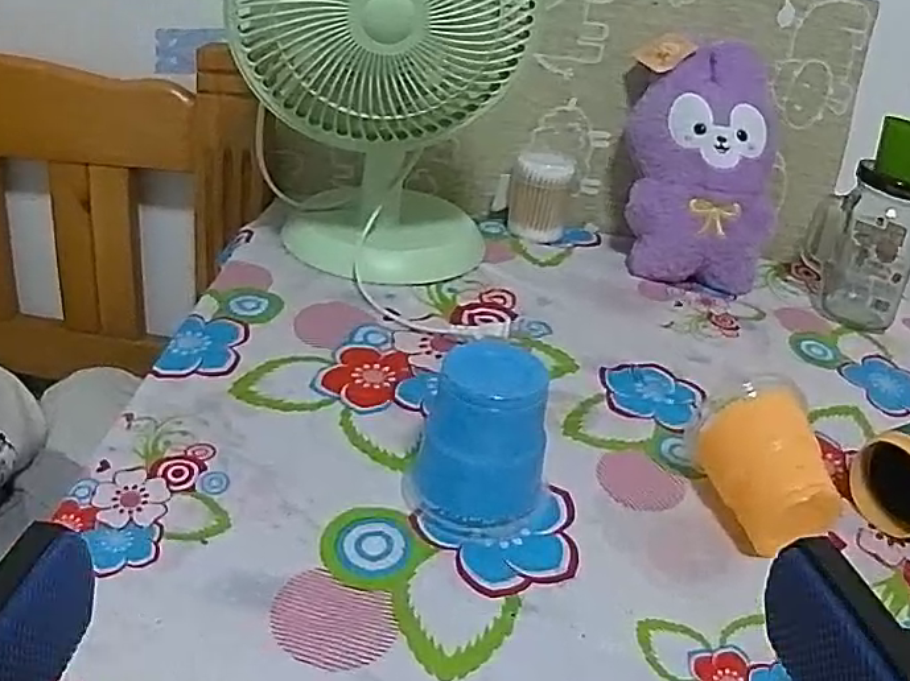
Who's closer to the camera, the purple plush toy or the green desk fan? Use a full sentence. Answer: Between the purple plush toy and the green desk fan, the one more in the foreground is the green desk fan.
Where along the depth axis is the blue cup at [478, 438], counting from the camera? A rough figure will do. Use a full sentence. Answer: The z-distance from the camera to the blue cup at [478, 438] is 380 mm.
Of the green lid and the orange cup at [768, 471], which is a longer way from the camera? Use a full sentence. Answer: In terms of distance to the camera, between the green lid and the orange cup at [768, 471] the larger belongs to the green lid.
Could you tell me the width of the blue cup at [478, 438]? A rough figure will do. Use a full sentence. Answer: The real width of the blue cup at [478, 438] is roughly 60 mm.
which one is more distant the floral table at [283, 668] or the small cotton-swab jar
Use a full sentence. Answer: Given the floral table and the small cotton-swab jar, the farther one from the lens is the small cotton-swab jar.
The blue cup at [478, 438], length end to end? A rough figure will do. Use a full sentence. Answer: At its longest, the blue cup at [478, 438] measures roughly 95 mm.
